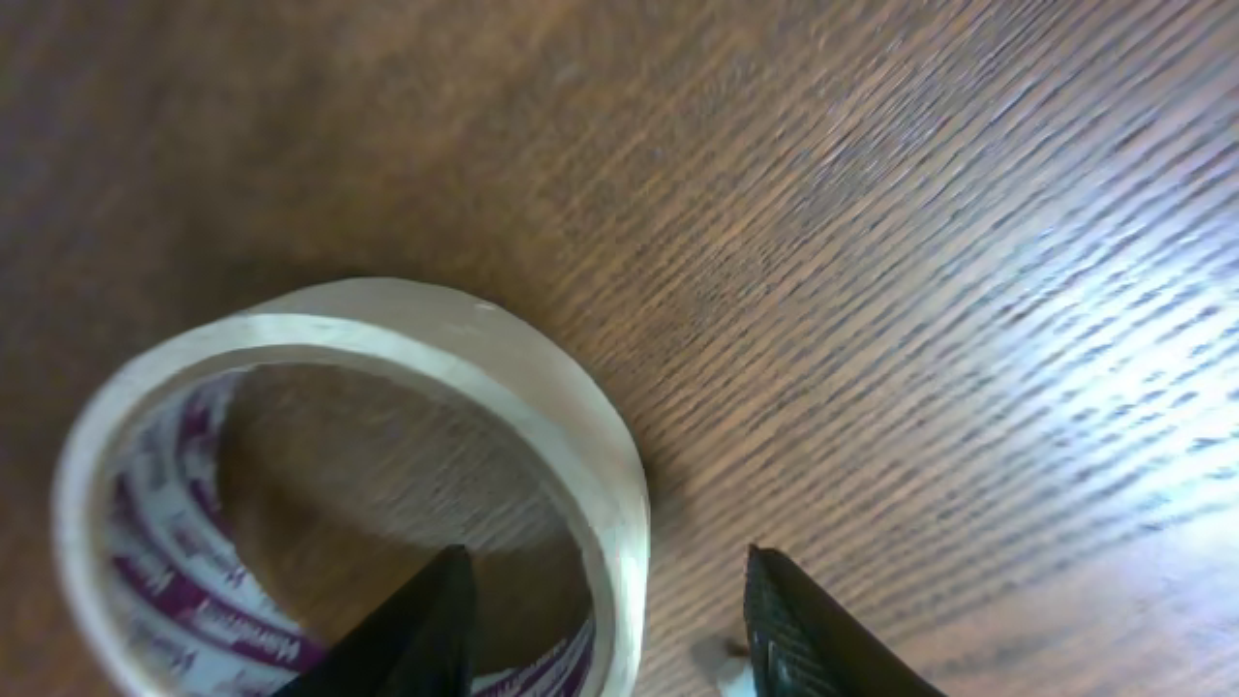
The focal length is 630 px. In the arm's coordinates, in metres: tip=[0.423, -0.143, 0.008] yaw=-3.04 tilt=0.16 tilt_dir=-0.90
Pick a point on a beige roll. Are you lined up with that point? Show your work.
Beige roll: at (186, 630)
Where the gripper would land: (612, 577)
Offset right in the image ≈ -0.075 m
Offset up in the image ≈ -0.018 m
Image right, in the arm's axes = (cos(yaw), sin(yaw)) = (cos(-3.04), sin(-3.04)) = (-0.995, -0.101)
Image up, in the arm's axes = (-sin(yaw), cos(yaw)) = (0.101, -0.995)
Move = offset right · image right + offset up · image up = -0.075 · (-0.995, -0.101) + (-0.018) · (0.101, -0.995) = (0.073, 0.025) m
Target = tip + move = (0.423, -0.143) + (0.073, 0.025) = (0.496, -0.118) m
Length of the move = √(0.073² + 0.025²) = 0.077 m
Lined up (within 0.02 m)? 0.077 ≥ 0.02, so no
